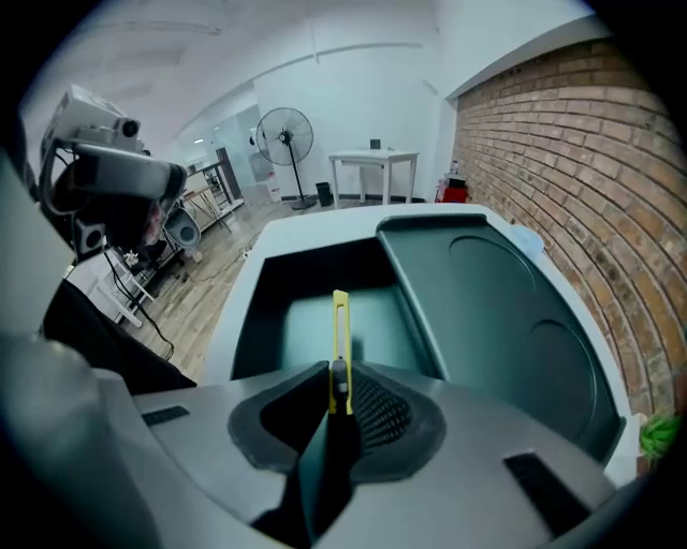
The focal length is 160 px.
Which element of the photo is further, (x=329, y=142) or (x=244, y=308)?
(x=329, y=142)

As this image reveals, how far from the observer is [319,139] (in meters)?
1.773

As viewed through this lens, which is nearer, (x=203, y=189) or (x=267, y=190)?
(x=203, y=189)

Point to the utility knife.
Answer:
(339, 328)

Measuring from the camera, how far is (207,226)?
2.140m

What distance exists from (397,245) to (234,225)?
281.4 centimetres

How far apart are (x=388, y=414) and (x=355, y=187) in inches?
99.94

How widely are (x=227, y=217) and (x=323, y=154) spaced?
2037 millimetres

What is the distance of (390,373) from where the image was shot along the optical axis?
0.259 ft

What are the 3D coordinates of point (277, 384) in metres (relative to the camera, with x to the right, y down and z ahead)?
(-0.032, 0.051, 0.066)

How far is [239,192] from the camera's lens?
2.737 meters

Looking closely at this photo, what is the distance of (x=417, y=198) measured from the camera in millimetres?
2026

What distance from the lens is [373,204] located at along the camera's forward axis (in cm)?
217.1

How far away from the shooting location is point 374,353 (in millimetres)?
134

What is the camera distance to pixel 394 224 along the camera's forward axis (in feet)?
0.464

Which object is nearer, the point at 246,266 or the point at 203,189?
the point at 246,266

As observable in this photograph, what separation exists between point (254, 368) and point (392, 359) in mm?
112

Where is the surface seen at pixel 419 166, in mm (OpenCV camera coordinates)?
(946, -1401, 1706)
